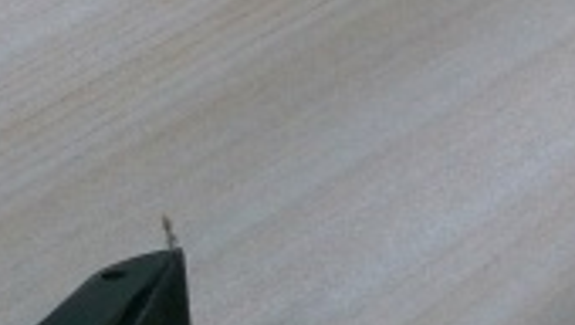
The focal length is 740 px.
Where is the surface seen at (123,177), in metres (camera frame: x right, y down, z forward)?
(-0.028, 0.003, 0.135)

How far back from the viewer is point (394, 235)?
12.4cm

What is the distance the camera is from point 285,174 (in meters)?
0.132

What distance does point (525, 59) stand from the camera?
136 millimetres

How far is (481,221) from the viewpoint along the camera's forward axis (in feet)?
0.404

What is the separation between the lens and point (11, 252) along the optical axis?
0.132 meters

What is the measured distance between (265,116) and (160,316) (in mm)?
59

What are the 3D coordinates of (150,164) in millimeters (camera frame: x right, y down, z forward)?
(-24, 1, 136)

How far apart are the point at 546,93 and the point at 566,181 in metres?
0.018

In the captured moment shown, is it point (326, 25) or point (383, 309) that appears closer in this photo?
point (383, 309)

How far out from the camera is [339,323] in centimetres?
11.8

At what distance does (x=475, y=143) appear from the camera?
13.0cm

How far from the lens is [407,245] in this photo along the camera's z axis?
0.403 feet

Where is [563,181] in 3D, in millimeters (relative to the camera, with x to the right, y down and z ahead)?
(49, 3, 124)

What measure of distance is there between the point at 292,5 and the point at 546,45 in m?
0.050

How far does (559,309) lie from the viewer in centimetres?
11.4

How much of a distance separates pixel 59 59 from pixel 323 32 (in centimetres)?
5.0

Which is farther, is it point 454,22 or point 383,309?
point 454,22
